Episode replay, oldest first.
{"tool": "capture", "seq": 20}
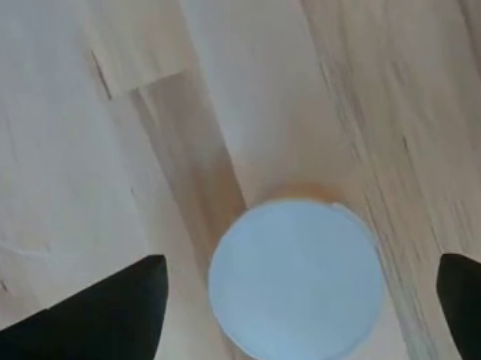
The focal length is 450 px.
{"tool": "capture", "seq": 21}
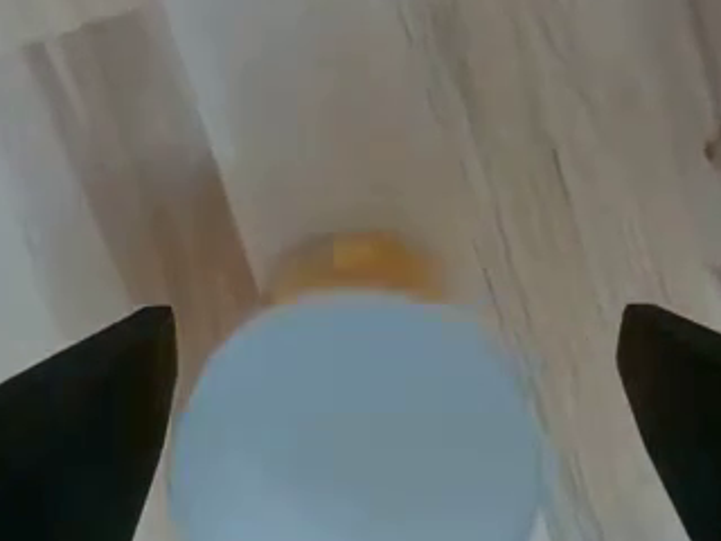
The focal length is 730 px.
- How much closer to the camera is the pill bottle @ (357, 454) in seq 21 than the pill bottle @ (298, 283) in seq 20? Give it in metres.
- 0.027 metres
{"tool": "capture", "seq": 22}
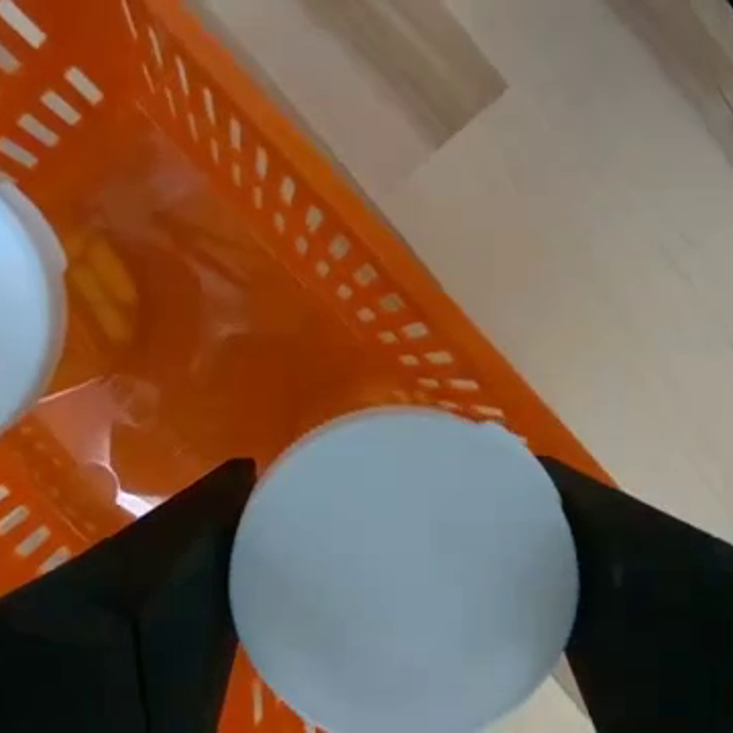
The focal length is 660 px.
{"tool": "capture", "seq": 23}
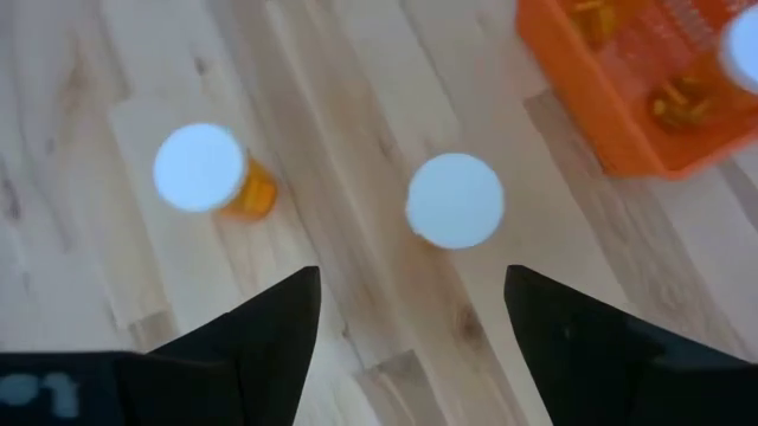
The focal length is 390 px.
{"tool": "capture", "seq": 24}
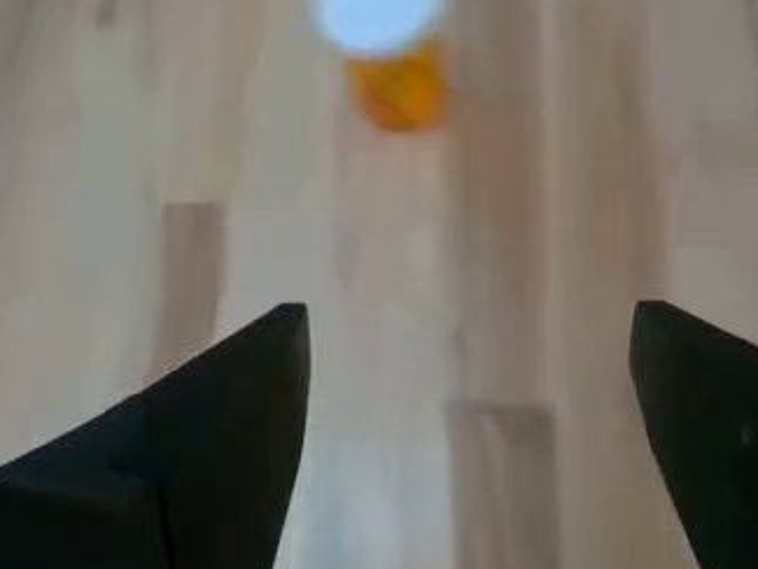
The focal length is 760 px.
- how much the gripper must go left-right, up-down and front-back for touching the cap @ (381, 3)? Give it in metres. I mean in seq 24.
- 0.021 metres to the left, 0.031 metres up and 0.180 metres forward
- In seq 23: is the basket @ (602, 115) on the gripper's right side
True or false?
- True
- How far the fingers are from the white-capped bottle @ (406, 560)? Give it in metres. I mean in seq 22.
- 0.032 metres
